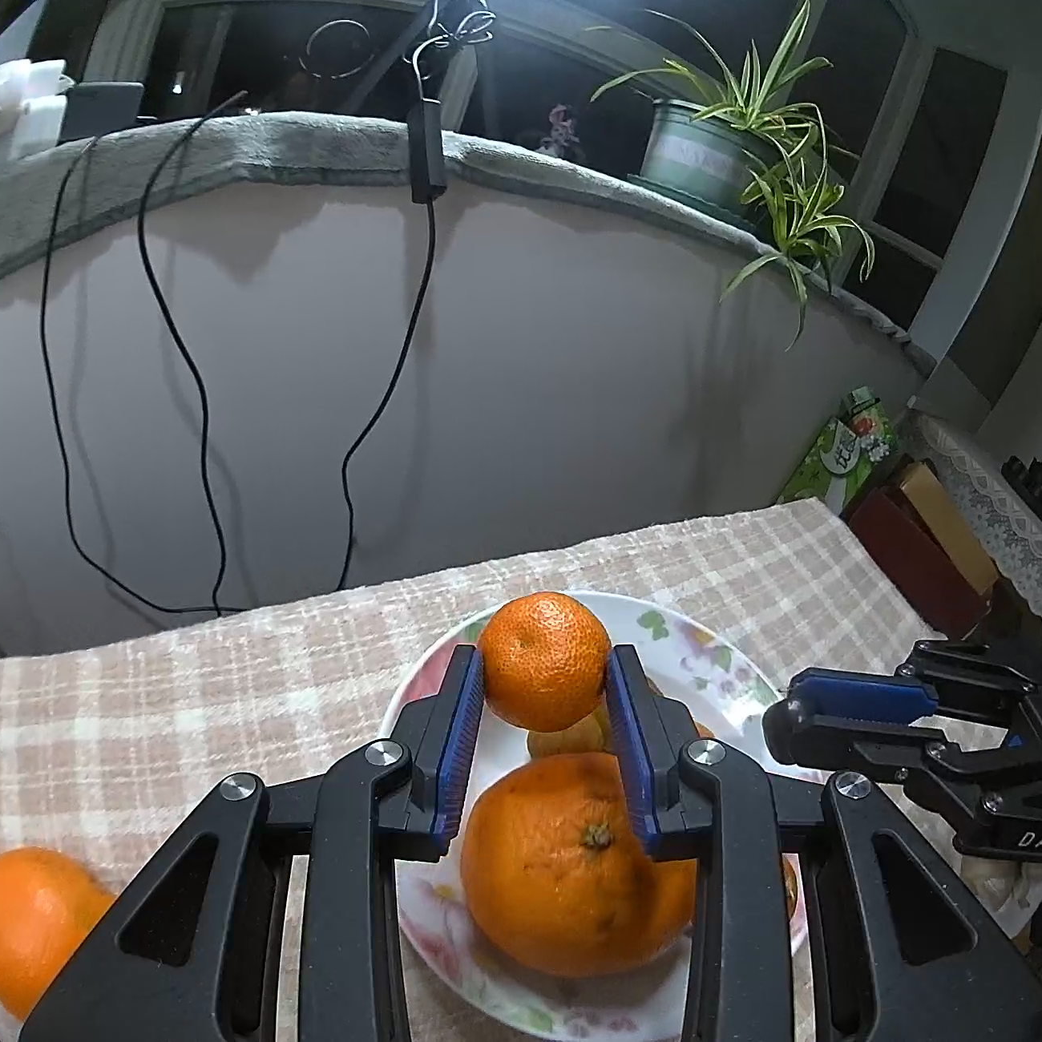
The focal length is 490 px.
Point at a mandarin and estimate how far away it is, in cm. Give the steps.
Position in the image: (545, 660)
Opposite edges: (535, 593), (559, 731)
Apparent size = √((559 - 535)² + (731 - 593)²) = 140 px
Real size ≈ 3.6 cm
Depth = focal length · real size / apparent size = 490 · 3.6 / 140 = 12.6 cm
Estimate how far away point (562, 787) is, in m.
0.121
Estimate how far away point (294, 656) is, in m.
0.180
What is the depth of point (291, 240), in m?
0.229
